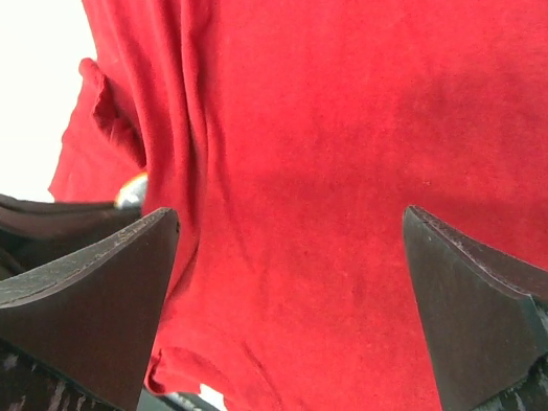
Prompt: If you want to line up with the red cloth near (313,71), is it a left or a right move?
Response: For the red cloth near (313,71), it's right.

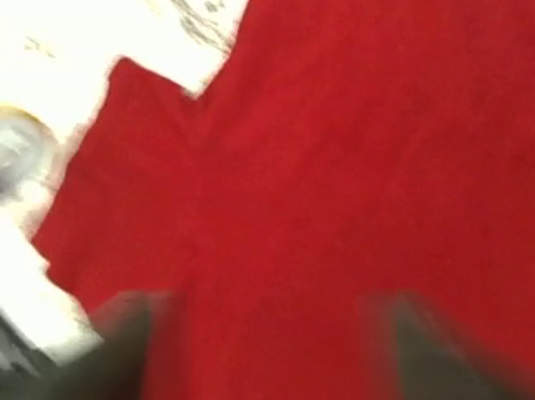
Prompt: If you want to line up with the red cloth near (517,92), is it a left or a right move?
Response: For the red cloth near (517,92), it's right.

